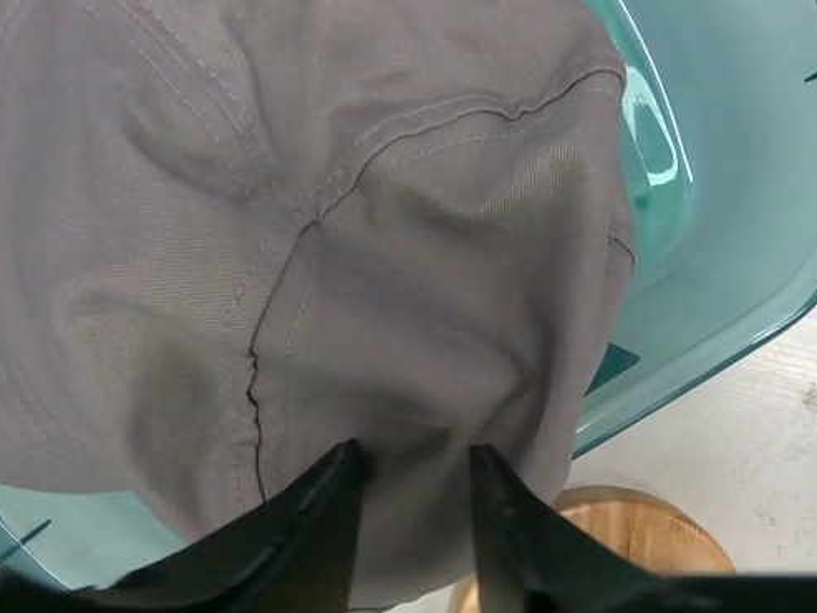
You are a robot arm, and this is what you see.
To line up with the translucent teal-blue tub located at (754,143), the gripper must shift right.
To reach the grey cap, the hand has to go left.
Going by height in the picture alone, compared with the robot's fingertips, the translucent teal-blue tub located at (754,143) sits higher.
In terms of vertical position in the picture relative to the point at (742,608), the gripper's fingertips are further up.
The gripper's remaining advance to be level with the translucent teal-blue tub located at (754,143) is 16.5cm.
